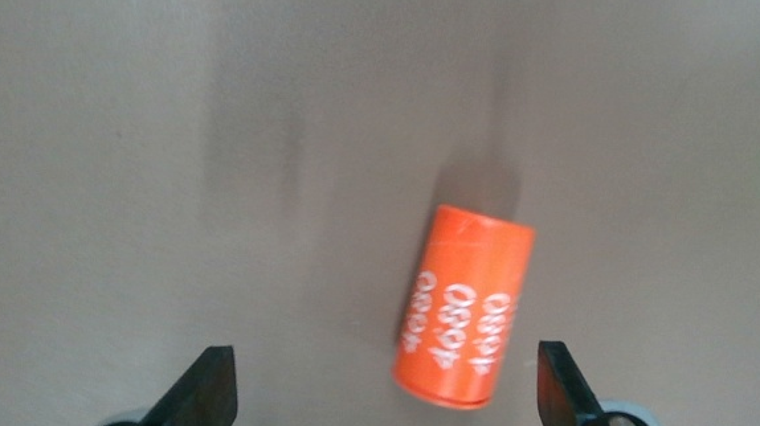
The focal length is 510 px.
Would you say the orange cylinder is left or right of the gripper? Return JSON.
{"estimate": "right"}
gripper pushed 9 cm where it points... still short of the orange cylinder? Return JSON.
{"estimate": false}
